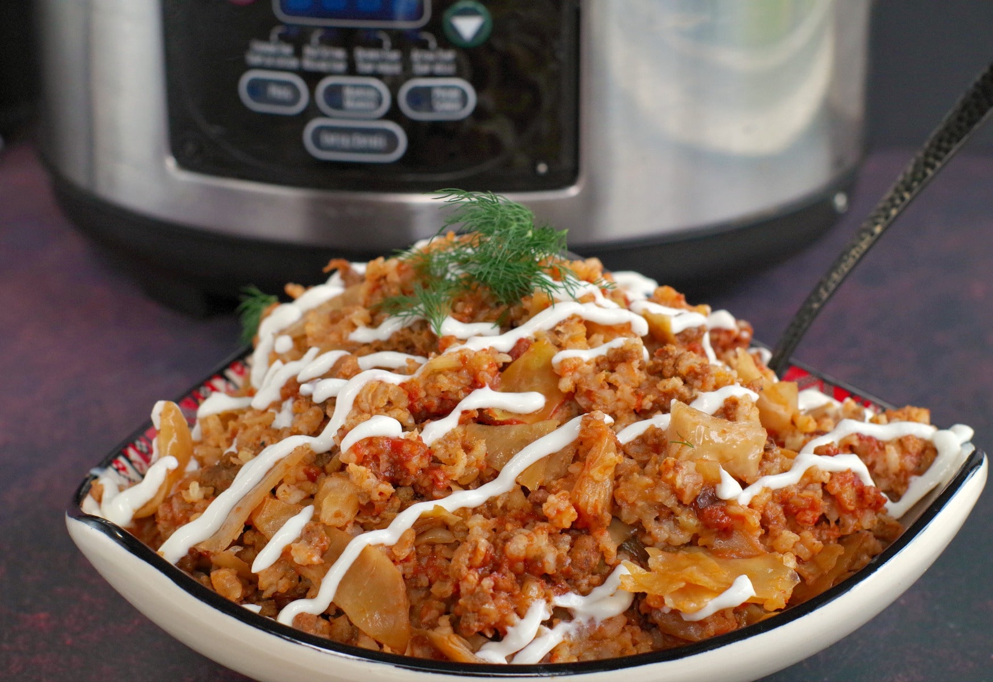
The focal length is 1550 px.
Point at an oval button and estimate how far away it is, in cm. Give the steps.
Pixel: (355, 141)
Opposite edges: (304, 137), (406, 144)
Span in pixels = √((406 - 304)² + (144 - 137)²) = 102 px
Physical span ≈ 3.3 cm
Depth = focal length × physical span / span in pixels = 1550 × 3.3 / 102 = 50.1 cm
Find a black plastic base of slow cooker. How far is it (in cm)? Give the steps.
Pixel: (266, 267)
Opposite edges: (111, 255), (838, 213)
Span in pixels = √((838 - 111)² + (255 - 213)²) = 728 px
Physical span ≈ 25.2 cm
Depth = focal length × physical span / span in pixels = 1550 × 25.2 / 728 = 53.7 cm
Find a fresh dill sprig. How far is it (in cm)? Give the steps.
Pixel: (484, 257)
Opposite edges: (381, 303), (566, 231)
Span in pixels = √((566 - 381)² + (303 - 231)²) = 199 px
Physical span ≈ 5.2 cm
Depth = focal length × physical span / span in pixels = 1550 × 5.2 / 199 = 40.5 cm
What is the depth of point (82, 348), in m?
0.583
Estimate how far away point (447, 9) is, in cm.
47.7
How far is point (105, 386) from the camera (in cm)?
55.5
